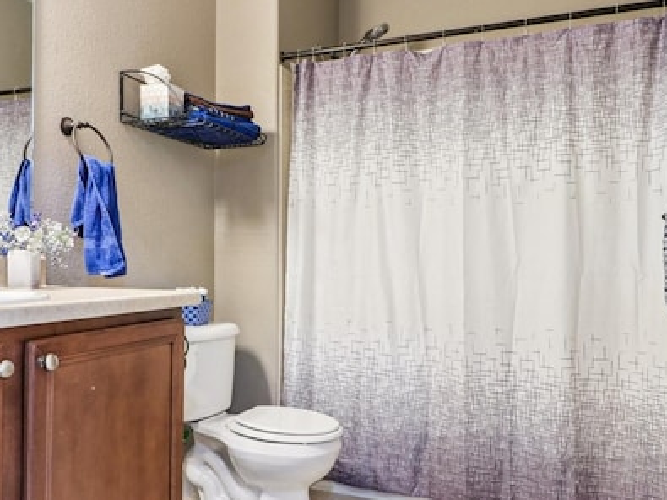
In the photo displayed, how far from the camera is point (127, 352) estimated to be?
4.57ft

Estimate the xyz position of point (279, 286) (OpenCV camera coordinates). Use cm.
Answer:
(-23, 16, 270)

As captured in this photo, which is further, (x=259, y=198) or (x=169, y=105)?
(x=259, y=198)

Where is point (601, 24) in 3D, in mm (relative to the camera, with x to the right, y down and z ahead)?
(938, -794, 2372)

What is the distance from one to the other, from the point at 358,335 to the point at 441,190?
663 mm

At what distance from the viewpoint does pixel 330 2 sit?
3.29 meters

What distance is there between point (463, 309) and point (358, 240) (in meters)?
0.49

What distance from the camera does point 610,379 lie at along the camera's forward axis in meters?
2.32

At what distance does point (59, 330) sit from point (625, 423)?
6.31 feet

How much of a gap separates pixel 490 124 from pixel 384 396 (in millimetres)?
1127

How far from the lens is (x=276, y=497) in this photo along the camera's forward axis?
2211 millimetres

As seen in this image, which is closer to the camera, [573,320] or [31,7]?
[31,7]

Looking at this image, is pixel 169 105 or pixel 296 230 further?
pixel 296 230

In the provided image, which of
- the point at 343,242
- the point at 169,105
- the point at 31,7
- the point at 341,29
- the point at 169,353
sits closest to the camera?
the point at 169,353

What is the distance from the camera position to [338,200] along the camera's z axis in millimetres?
2634

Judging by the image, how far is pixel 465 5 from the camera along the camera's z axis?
10.6 feet

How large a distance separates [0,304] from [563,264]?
1896 millimetres

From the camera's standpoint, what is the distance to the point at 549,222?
2391 millimetres

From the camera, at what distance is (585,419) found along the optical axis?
2348 mm

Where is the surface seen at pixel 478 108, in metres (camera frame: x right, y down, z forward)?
(0.54, -0.53, 2.48)

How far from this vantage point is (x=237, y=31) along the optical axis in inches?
109

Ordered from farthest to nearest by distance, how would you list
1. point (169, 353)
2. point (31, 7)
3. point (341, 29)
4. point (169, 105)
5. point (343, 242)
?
point (341, 29) → point (343, 242) → point (169, 105) → point (31, 7) → point (169, 353)

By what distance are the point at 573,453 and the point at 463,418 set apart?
387 mm
